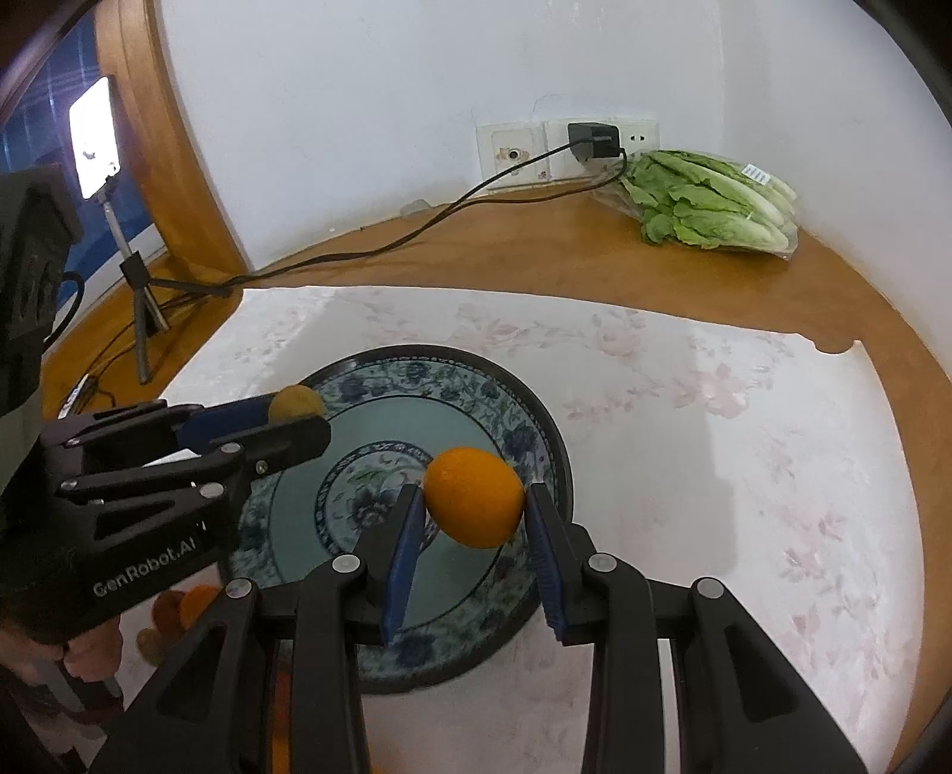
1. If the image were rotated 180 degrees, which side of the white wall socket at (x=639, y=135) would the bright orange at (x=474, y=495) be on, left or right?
right
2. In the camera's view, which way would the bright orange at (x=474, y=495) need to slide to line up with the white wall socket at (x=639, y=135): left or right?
right
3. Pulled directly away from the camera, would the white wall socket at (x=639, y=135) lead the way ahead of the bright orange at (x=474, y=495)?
yes
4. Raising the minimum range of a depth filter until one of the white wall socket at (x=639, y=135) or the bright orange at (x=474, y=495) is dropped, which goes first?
the bright orange
